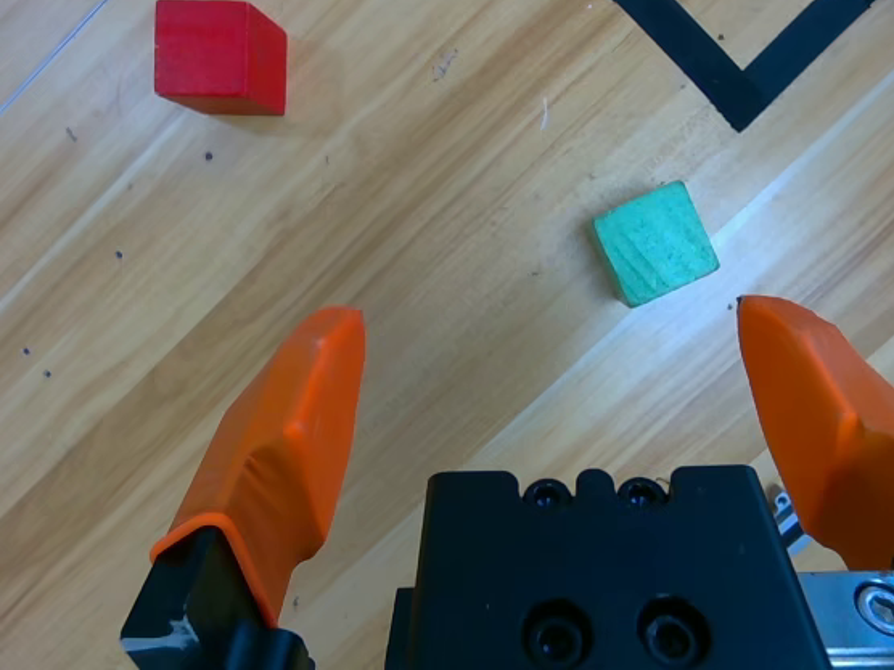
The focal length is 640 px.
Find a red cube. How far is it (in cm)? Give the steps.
Pixel: (219, 52)
Edges: (155, 55), (286, 59)
Size in the image = √((286 − 155)² + (59 − 55)²) = 131 px
Physical size ≈ 5.5 cm
Depth = focal length × physical size ÷ size in the image = 640 × 5.5 ÷ 131 = 26.9 cm
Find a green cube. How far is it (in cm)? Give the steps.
Pixel: (655, 243)
Edges: (610, 265), (700, 223)
Size in the image = √((700 − 610)² + (265 − 223)²) = 99 px
Physical size ≈ 4.0 cm
Depth = focal length × physical size ÷ size in the image = 640 × 4.0 ÷ 99 = 25.9 cm
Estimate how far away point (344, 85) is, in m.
0.30
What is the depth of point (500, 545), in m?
0.07
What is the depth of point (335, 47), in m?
0.30
